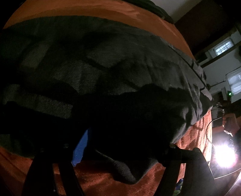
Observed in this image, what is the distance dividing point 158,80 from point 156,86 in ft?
0.047

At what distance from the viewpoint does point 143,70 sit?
0.479 ft

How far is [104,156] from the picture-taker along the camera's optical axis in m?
0.091

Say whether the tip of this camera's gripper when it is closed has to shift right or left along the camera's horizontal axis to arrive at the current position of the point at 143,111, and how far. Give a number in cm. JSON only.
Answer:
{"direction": "right", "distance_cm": 3.2}

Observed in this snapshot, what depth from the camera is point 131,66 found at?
0.139 m

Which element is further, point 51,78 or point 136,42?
point 136,42

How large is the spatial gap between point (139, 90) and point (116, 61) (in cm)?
5.7

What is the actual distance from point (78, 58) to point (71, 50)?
0.023 m

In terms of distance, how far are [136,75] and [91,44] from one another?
3.49 inches

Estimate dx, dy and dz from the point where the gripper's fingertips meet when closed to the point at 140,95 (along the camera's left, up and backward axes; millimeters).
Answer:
(-30, 44, -3)

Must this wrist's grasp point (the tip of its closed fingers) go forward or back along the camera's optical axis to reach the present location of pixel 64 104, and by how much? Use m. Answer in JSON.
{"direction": "back", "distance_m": 0.038}

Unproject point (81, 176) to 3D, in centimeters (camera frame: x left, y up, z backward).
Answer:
(4.8, -9.1, -7.7)

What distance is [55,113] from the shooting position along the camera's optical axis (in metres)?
0.086

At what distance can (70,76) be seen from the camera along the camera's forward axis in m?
0.101

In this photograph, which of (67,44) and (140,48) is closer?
(67,44)

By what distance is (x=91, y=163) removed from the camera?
87 millimetres

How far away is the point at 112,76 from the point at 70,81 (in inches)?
2.25

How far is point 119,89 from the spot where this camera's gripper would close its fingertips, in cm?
5.0

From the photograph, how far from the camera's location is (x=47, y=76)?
0.292 feet

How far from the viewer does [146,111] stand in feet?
0.416

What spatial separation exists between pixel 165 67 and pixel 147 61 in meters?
0.047

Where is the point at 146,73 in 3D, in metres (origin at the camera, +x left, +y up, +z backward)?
(-0.043, 0.046, -0.147)

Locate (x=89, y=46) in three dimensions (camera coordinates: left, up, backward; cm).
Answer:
(4.7, 8.4, -11.9)

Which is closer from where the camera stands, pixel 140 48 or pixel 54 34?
pixel 54 34

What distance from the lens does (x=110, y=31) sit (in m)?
0.140
